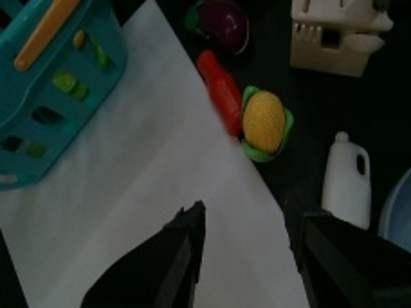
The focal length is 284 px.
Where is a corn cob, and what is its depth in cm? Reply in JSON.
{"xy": [267, 123], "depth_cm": 20.9}
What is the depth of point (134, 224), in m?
0.276
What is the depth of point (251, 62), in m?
0.280
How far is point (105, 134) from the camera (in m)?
0.297
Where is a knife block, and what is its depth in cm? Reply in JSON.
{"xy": [343, 11], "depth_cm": 17.7}
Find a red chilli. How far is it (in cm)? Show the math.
Location: (222, 94)
Edge pixels: (211, 99), (237, 85)
Size in pixels = sqrt((237 - 211)**2 + (99 - 85)**2) = 30 px
Actual size ~ 2.5 cm
Depth = focal length * actual size / size in pixels = 284 * 2.5 / 30 = 23.7 cm
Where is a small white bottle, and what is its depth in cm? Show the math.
Location: (346, 184)
Edge pixels: (325, 180), (370, 180)
Size in pixels = 370 - 325 = 45 px
Actual size ~ 3.7 cm
Depth = focal length * actual size / size in pixels = 284 * 3.7 / 45 = 23.4 cm
